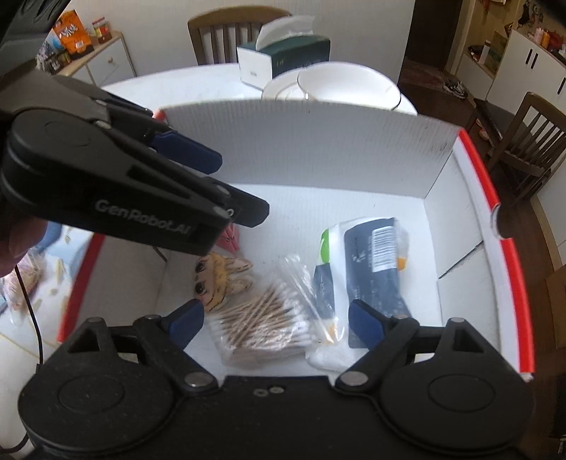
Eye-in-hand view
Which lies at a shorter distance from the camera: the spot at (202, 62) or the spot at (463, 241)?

spot at (463, 241)

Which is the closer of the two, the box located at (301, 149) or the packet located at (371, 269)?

packet

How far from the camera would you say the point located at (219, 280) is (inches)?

7.8

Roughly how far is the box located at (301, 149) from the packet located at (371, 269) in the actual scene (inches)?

5.2

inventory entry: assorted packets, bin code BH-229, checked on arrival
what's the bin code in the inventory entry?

BH-229

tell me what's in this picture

a black gripper is held over a white box with red edges that has a few packaged items inside, with a table and wooden chairs in the background.

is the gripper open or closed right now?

it's open

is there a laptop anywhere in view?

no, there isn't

